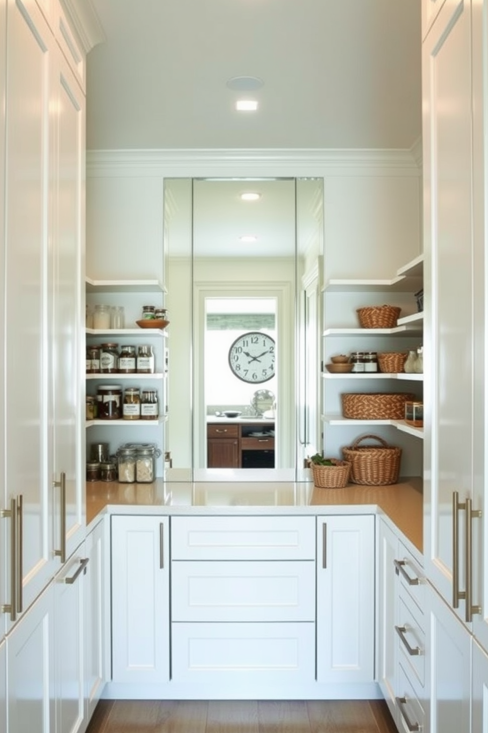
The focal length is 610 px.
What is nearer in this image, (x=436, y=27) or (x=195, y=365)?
(x=436, y=27)

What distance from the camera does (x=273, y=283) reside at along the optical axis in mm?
3272

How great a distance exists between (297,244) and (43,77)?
1.88 meters

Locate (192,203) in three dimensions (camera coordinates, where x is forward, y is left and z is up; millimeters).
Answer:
(3273, 273, 870)

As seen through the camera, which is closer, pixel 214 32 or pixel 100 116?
pixel 214 32

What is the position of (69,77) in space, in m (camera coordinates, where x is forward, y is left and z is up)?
(1.89, 0.54, 0.89)

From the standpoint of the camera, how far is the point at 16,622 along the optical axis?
54.0 inches

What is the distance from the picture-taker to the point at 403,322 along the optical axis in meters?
2.74

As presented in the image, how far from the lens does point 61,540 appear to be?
5.70 feet

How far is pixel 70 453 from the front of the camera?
76.1 inches

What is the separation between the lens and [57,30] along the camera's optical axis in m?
1.73

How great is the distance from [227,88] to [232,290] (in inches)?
42.1

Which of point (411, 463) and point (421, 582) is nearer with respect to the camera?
point (421, 582)

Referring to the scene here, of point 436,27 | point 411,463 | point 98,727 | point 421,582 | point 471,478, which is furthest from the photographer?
point 411,463

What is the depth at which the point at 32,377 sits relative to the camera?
4.88 feet

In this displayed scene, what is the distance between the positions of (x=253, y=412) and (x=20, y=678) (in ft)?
6.56

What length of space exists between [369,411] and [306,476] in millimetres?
498

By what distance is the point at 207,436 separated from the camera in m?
3.27

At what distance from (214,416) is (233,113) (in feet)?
4.91

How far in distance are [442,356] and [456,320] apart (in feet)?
0.47

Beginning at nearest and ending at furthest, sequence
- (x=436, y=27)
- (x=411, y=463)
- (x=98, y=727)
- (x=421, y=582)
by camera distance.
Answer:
1. (x=436, y=27)
2. (x=421, y=582)
3. (x=98, y=727)
4. (x=411, y=463)

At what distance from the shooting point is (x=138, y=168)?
3.24 m

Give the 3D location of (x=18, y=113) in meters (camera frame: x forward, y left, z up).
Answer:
(1.36, 0.50, 0.56)
